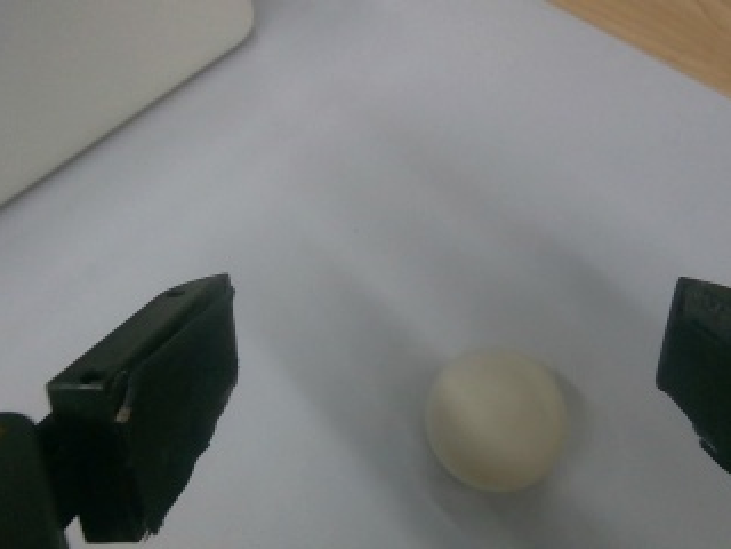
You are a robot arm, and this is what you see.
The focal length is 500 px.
the cream ball at (496, 419) depth	0.158 m.
pixel (23, 337) range from camera	0.196 m.
pixel (599, 406) camera range	0.159 m.
